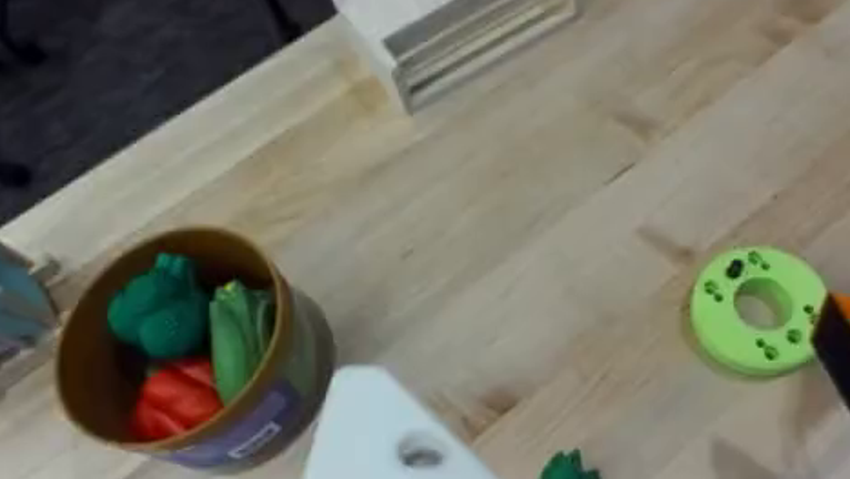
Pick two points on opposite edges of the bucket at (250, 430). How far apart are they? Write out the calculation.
Real size ≈ 13.8 cm
Edge pixels: (168, 459), (230, 233)
Size in the image = sqrt((230 - 168)^2 + (459 - 233)^2) = 234 px
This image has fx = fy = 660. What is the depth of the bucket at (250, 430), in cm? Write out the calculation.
Distance = focal length * real size / size in the image = 660 * 13.8 / 234 = 38.9 cm
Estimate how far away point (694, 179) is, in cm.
50.4
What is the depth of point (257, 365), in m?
0.399
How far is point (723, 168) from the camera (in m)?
0.505
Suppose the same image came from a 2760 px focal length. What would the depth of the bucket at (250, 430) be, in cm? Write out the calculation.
Distance = focal length * real size / size in the image = 2760 * 13.8 / 234 = 162.8 cm
